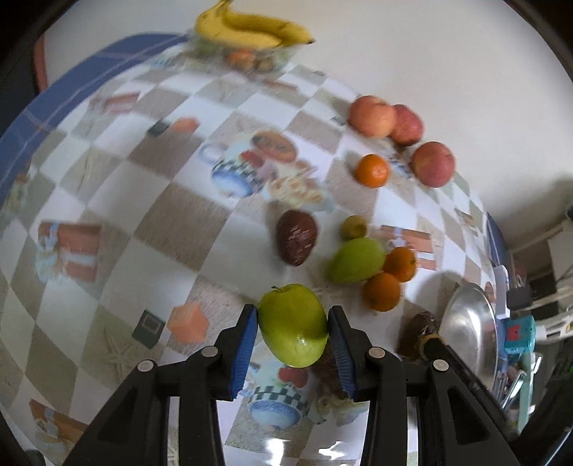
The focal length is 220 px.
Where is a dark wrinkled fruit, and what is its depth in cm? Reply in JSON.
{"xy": [297, 232], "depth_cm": 16.9}
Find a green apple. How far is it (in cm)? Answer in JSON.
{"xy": [291, 313], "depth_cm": 10.7}
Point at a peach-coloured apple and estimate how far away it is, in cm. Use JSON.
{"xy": [371, 115], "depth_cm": 25.3}
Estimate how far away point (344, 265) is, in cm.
17.5
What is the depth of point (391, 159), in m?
0.294
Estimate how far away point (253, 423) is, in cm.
13.2
